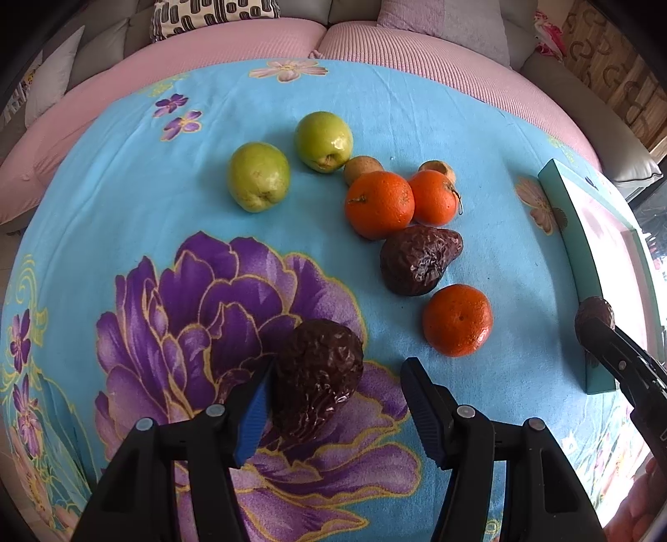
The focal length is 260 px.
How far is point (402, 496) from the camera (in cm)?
9.6
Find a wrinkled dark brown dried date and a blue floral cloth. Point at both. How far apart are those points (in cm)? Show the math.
Wrinkled dark brown dried date: pixel (415, 257), depth ≈ 11.2 cm
Blue floral cloth: pixel (149, 294), depth ≈ 11.1 cm
Gap in the image plane ≈ 13.9 cm
Depth gap = 11.2 - 11.1 = 0.1 cm
Straight-line distance = √(gap in the image plane² + depth gap²) = √(13.9² + 0.1²) = 13.9 cm
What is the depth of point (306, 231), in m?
0.14
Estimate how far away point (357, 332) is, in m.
0.12
